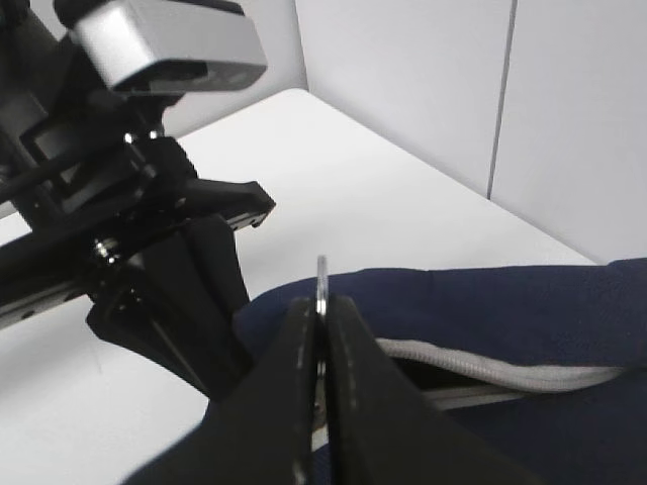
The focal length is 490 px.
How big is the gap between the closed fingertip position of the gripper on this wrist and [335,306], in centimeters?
1.6

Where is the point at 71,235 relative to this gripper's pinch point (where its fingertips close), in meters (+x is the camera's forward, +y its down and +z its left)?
(0.068, -0.021, 0.095)

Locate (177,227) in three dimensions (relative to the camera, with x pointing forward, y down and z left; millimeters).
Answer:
(221, 2, 66)

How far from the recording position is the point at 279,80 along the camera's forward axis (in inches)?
31.70

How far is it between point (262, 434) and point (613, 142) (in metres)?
0.424

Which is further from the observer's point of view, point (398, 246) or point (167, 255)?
point (398, 246)

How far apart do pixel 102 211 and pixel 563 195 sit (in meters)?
0.417

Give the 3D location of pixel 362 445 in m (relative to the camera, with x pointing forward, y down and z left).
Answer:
(0.063, 0.028, -0.005)

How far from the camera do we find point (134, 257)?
0.657ft

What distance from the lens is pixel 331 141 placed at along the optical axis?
0.692 metres

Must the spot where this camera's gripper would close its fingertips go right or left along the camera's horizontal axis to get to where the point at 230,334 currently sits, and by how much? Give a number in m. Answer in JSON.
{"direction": "left", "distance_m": 0.040}

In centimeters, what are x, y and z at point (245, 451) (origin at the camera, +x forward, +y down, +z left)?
(6.2, 2.8, 1.0)

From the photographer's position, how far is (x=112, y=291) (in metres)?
0.205

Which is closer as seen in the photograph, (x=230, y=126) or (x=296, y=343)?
(x=296, y=343)

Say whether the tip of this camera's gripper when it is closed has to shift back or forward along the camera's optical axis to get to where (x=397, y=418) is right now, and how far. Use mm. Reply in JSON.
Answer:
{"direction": "back", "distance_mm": 51}

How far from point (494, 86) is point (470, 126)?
61 mm

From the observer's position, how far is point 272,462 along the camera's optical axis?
2.33 inches

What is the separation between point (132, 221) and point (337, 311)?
13.5cm

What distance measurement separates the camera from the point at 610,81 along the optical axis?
38.2 cm

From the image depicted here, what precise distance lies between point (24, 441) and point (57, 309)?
5.68 inches

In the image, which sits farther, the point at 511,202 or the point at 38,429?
the point at 511,202

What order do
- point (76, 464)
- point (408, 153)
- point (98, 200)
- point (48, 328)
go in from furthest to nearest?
point (408, 153) → point (48, 328) → point (76, 464) → point (98, 200)

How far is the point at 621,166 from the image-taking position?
1.335 feet

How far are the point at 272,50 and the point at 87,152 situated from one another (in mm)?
614

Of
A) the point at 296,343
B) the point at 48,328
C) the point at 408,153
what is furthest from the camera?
the point at 408,153

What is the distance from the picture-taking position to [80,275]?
0.204m

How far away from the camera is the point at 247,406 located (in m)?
0.073
